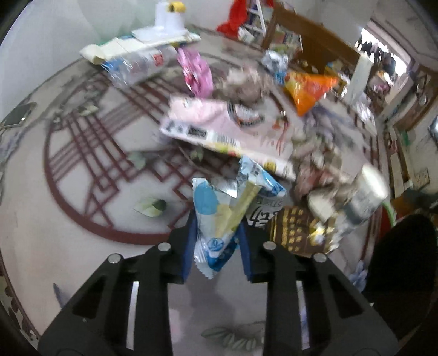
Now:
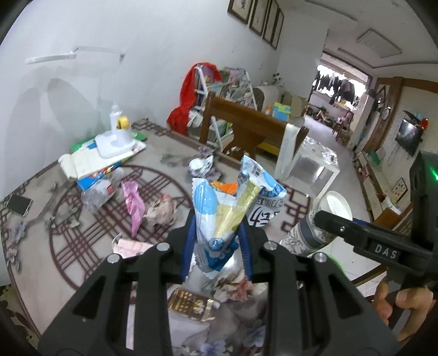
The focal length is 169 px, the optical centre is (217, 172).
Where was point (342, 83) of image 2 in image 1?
[384, 55]
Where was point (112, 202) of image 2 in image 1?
[155, 79]
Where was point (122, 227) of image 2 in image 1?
hidden
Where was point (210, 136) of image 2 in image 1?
hidden
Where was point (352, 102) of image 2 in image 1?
[390, 75]
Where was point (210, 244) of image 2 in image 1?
moved
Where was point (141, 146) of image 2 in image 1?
[195, 37]
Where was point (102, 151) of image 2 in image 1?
[142, 38]
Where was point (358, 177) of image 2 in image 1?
[386, 149]
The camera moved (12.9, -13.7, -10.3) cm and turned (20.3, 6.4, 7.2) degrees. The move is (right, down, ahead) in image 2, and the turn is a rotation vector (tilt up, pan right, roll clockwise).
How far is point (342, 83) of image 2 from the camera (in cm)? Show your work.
Same point in image 1: (384, 55)
Lens distortion: too large to triangulate
Depth ~ 366.6 cm
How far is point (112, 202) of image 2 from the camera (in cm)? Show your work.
Same point in image 1: (155, 79)
Lens distortion: too large to triangulate
Depth ~ 39.3 cm
